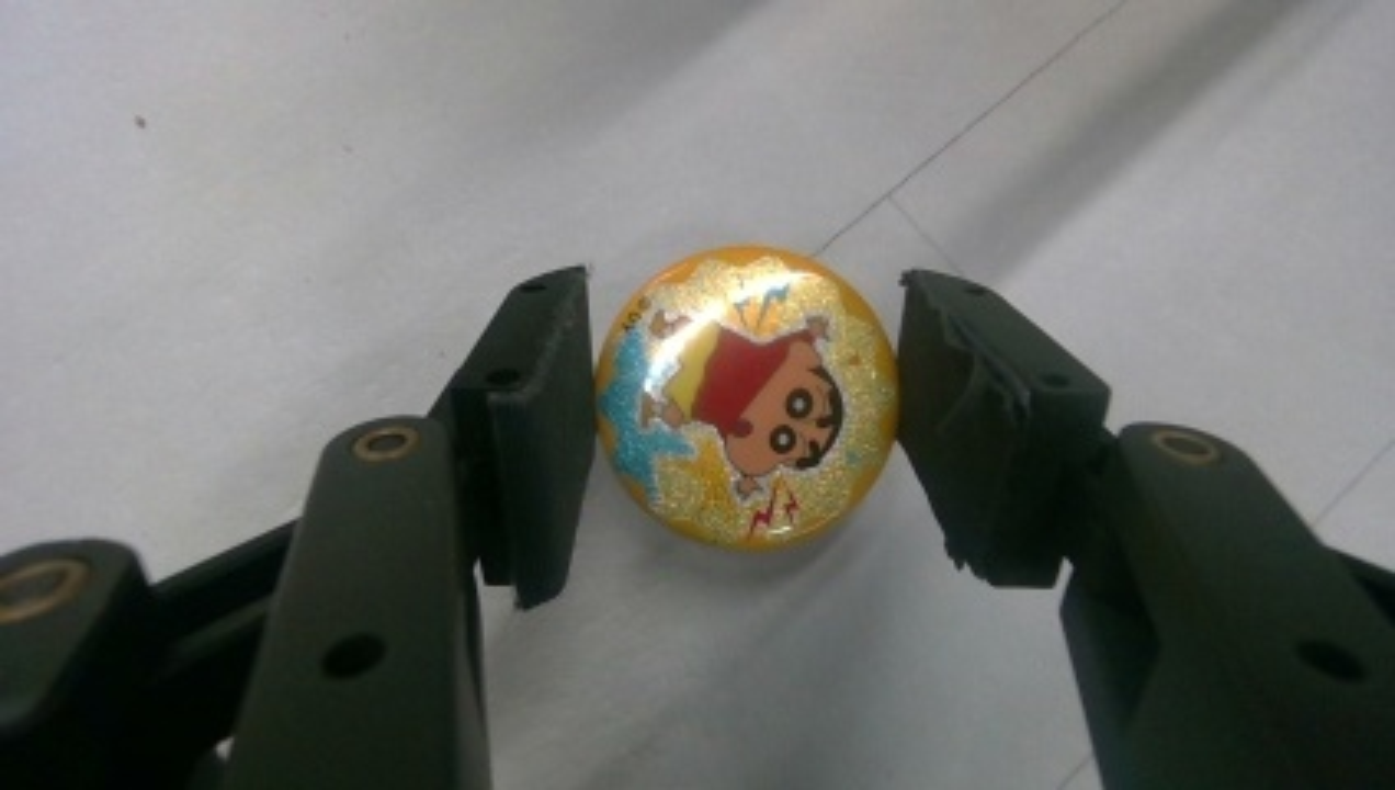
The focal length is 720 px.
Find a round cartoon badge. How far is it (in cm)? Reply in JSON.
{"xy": [748, 360], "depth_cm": 9.4}
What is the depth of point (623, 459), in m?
0.10
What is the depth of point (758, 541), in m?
0.10
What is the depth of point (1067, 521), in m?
0.08
